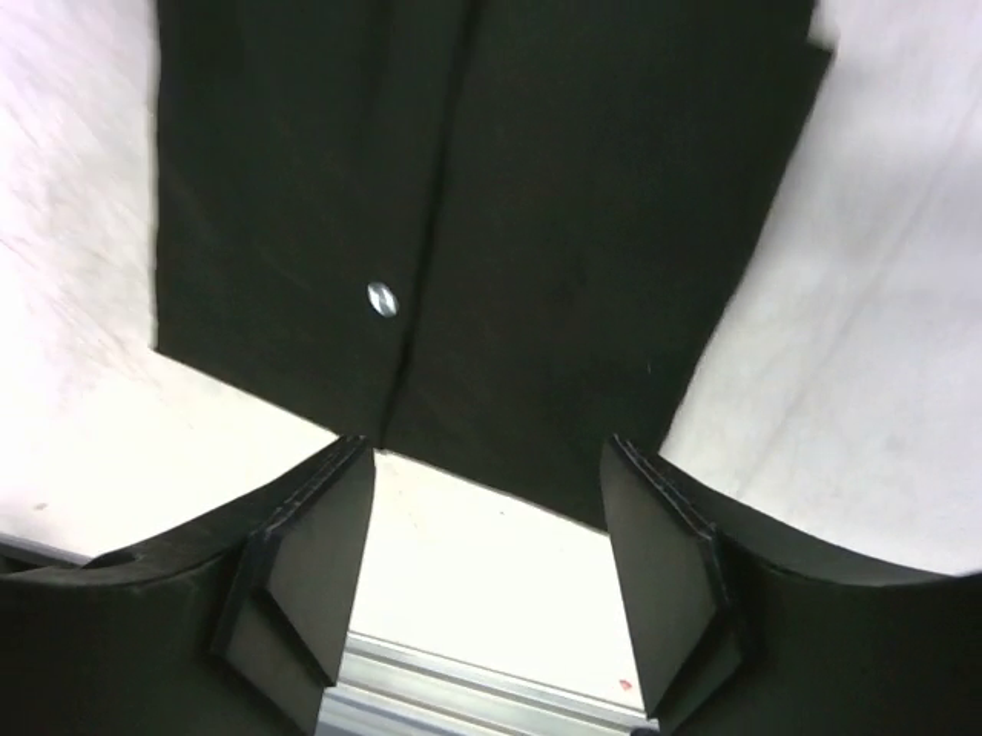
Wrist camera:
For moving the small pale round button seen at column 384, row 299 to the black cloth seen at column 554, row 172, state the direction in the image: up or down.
up
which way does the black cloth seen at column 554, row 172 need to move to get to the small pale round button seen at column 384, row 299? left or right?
left
